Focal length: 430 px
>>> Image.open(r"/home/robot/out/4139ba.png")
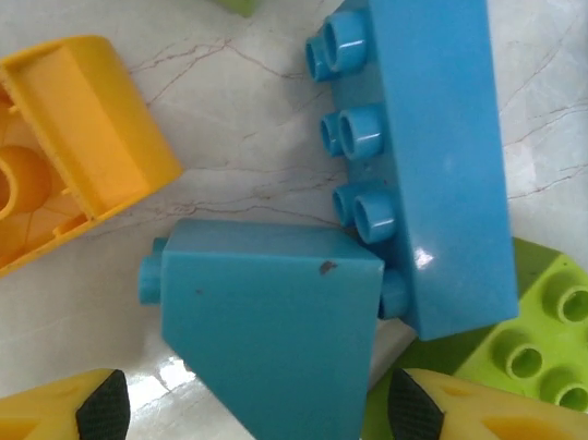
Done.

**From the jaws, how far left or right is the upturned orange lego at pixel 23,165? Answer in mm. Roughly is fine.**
left 45 millimeters

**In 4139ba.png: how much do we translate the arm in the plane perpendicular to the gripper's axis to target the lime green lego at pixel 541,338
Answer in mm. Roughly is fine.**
right 63 millimeters / up 9 millimeters

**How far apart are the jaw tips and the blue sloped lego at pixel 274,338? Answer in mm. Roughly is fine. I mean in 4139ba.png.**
~23 millimeters

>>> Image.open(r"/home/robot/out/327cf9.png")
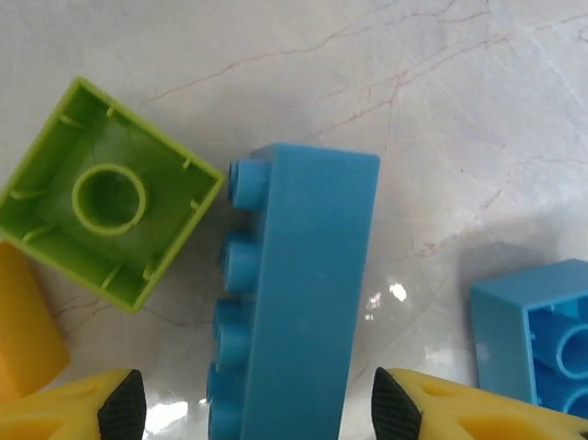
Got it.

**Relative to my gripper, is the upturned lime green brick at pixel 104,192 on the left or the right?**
left

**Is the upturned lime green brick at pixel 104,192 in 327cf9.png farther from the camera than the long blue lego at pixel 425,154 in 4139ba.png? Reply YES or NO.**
YES

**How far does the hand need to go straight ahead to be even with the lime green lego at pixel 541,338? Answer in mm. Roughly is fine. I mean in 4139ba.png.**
~7 millimeters

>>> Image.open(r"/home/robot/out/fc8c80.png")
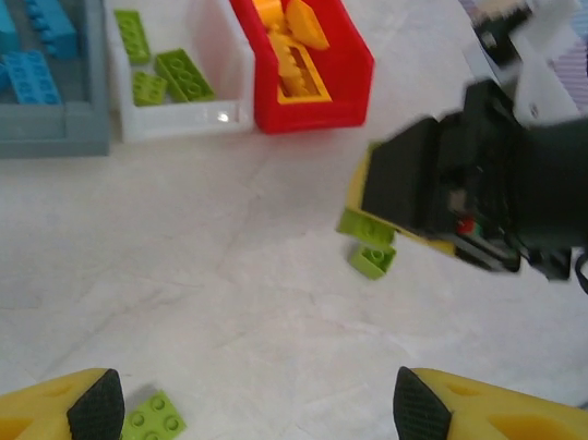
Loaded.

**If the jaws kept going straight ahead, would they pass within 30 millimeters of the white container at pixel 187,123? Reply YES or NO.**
NO

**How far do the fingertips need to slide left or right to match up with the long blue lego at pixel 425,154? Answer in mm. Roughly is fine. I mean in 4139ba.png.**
right 28 millimeters

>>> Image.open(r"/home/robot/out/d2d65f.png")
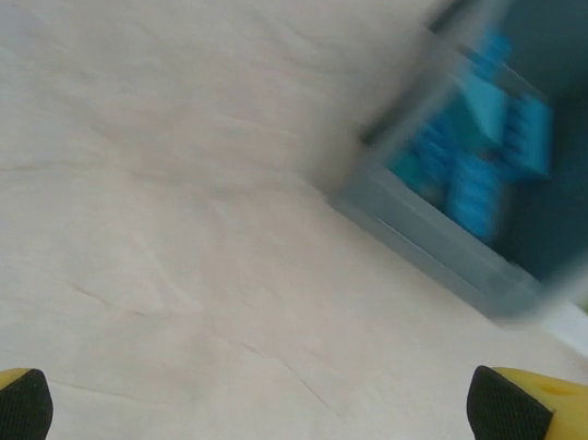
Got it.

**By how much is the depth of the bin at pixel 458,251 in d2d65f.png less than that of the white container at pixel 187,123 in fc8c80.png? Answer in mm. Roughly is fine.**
102 millimeters

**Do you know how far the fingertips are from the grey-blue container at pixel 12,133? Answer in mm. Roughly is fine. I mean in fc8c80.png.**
~295 millimeters

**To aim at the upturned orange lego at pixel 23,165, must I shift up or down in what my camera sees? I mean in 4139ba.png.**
up

